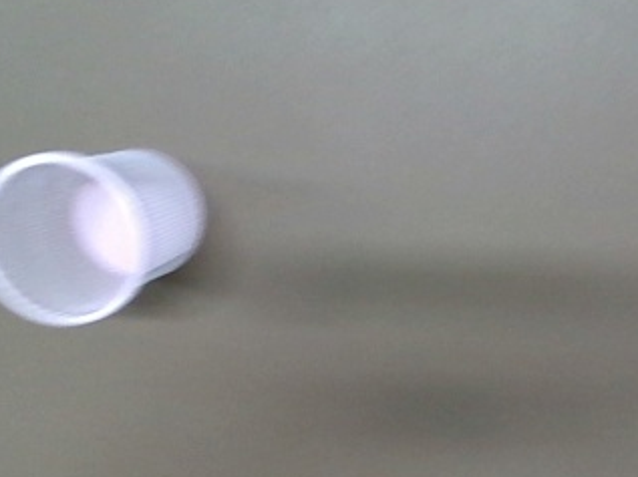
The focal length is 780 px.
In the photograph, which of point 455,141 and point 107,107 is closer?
point 455,141

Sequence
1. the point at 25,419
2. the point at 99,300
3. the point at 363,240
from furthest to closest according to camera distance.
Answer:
the point at 25,419, the point at 363,240, the point at 99,300

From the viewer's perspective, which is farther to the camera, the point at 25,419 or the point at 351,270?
the point at 25,419

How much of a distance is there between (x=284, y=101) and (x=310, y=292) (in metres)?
0.12

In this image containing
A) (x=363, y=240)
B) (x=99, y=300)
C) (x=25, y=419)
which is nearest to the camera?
(x=99, y=300)

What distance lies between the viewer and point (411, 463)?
51.2 cm

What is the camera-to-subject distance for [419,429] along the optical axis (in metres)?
0.51

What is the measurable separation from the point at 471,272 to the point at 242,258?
146 mm

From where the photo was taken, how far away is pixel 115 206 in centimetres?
49.8

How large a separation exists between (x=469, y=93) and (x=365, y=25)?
0.242 feet

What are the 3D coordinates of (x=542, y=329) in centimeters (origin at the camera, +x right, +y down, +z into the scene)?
(14.2, 5.8, 48.1)

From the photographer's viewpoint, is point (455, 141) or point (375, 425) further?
point (375, 425)

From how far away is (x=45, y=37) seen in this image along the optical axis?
50.4 centimetres

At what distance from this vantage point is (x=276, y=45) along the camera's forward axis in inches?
18.88

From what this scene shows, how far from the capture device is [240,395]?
0.53 meters

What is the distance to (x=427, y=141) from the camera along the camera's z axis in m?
0.47

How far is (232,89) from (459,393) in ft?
0.78

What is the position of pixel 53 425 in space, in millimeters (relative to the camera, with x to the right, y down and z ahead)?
(-177, 127, 552)

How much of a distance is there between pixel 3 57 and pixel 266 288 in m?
0.21

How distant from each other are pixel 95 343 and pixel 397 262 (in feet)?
0.68

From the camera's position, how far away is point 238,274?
510mm

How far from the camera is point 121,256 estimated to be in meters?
0.51

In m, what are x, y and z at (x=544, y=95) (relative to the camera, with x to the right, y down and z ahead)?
(0.135, -0.086, 0.456)
